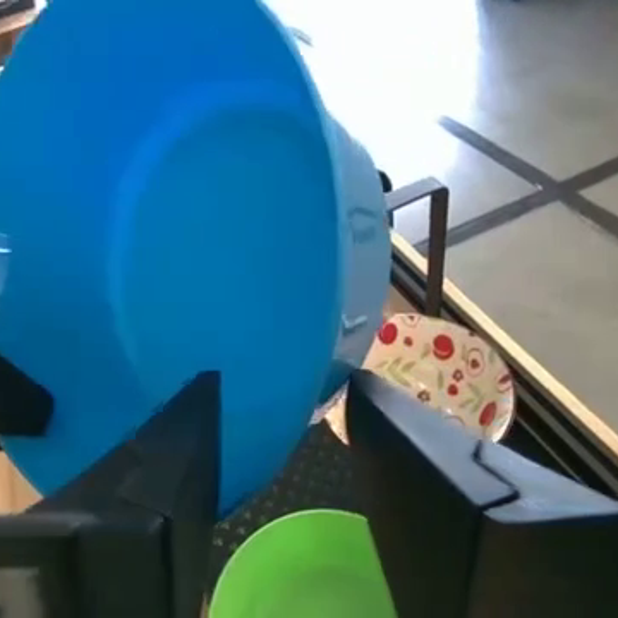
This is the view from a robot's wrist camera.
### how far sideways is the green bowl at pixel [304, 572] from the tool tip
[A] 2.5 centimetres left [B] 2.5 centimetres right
[B]

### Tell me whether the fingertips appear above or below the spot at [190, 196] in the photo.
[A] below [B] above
[A]

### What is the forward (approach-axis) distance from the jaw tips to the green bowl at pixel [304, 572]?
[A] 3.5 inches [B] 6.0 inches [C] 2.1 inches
[B]

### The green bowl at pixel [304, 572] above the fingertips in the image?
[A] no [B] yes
[A]

